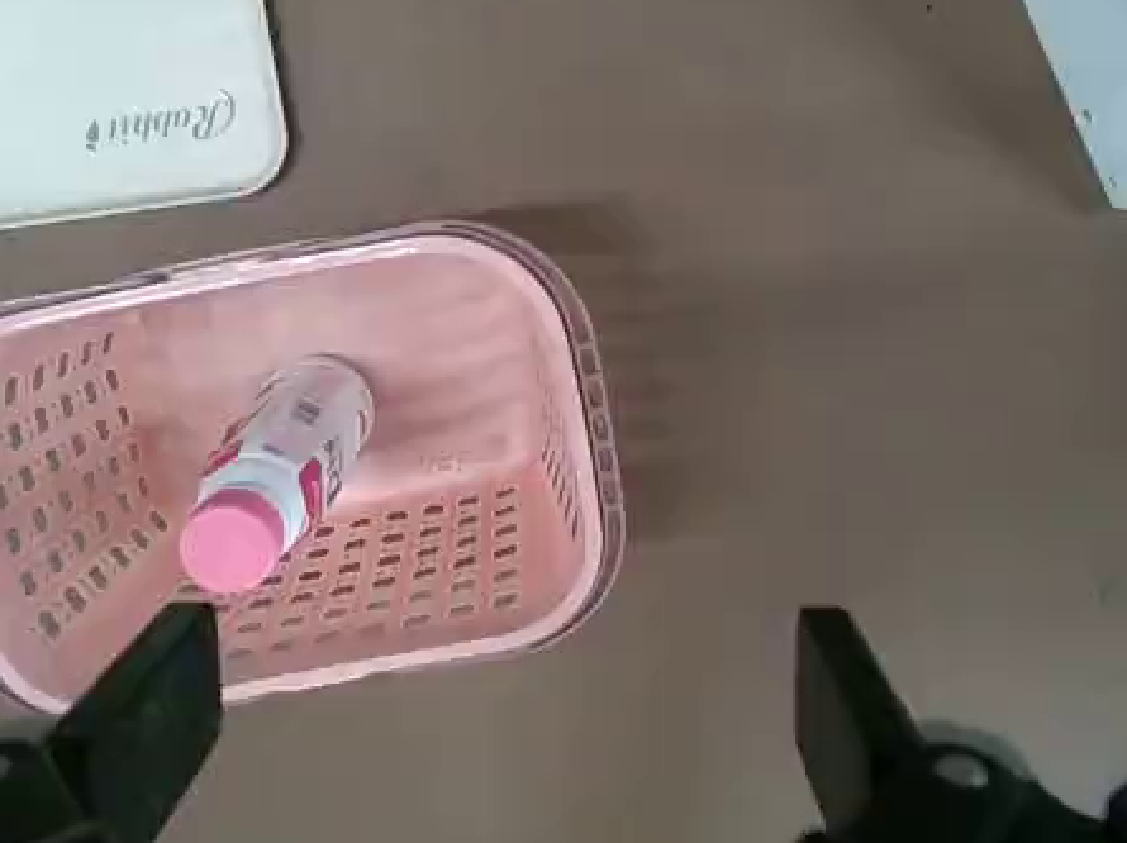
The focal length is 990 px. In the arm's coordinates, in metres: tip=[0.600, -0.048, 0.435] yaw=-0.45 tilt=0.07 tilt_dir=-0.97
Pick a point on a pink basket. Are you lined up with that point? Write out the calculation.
Pink basket: pixel (64, 416)
Going straight down, the gripper lands at: (522, 271)
Offset right in the image ≈ -0.239 m
Offset up in the image ≈ -0.064 m
Image right, in the arm's axes = (cos(yaw), sin(yaw)) = (cos(-0.45), sin(-0.45)) = (0.900, -0.435)
Image up, in the arm's axes = (-sin(yaw), cos(yaw)) = (0.435, 0.900)
Move = offset right * image right + offset up * image up = -0.239 * (0.900, -0.435) + (-0.064) * (0.435, 0.900) = (-0.243, 0.046) m
Target = tip + move = (0.600, -0.048) + (-0.243, 0.046) = (0.357, -0.002) m
Distance to move = sqrt((-0.243)^2 + 0.046^2) = 0.247 m
Lined up (within 0.02 m)? 0.247 >= 0.02, so no
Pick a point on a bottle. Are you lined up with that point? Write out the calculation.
Bottle: pixel (277, 467)
Going straight down, the gripper lands at: (522, 271)
Offset right in the image ≈ -0.106 m
Offset up in the image ≈ -0.063 m
Image right, in the arm's axes = (cos(yaw), sin(yaw)) = (cos(-0.45), sin(-0.45)) = (0.900, -0.435)
Image up, in the arm's axes = (-sin(yaw), cos(yaw)) = (0.435, 0.900)
Move = offset right * image right + offset up * image up = -0.106 * (0.900, -0.435) + (-0.063) * (0.435, 0.900) = (-0.123, -0.011) m
Target = tip + move = (0.600, -0.048) + (-0.123, -0.011) = (0.477, -0.059) m
Distance to move = sqrt((-0.123)^2 + (-0.011)^2) = 0.123 m
Lined up (within 0.02 m)? 0.123 >= 0.02, so no
